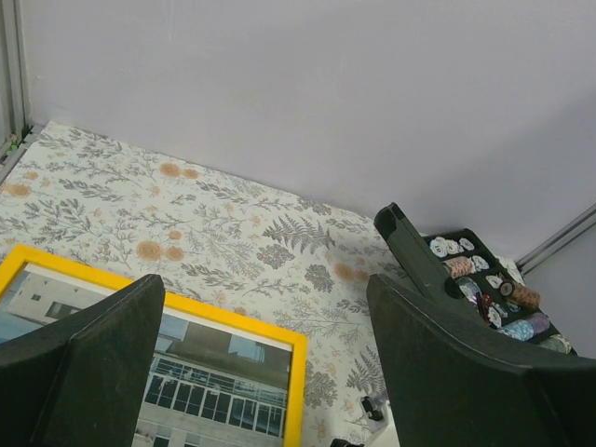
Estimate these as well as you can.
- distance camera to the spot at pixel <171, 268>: 618 mm
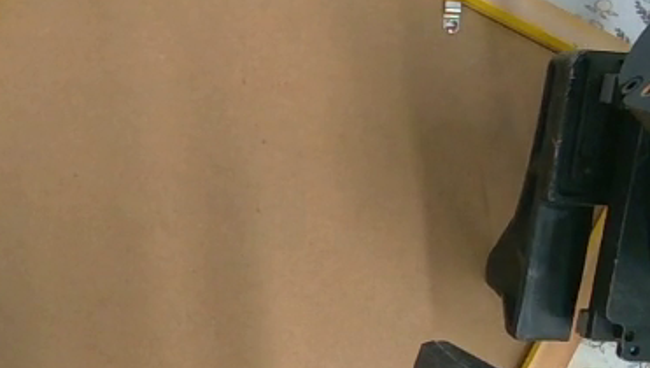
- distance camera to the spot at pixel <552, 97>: 276 mm
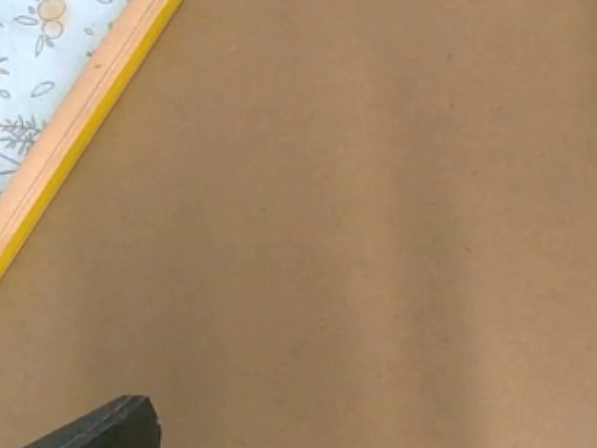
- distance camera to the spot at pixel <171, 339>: 367 mm
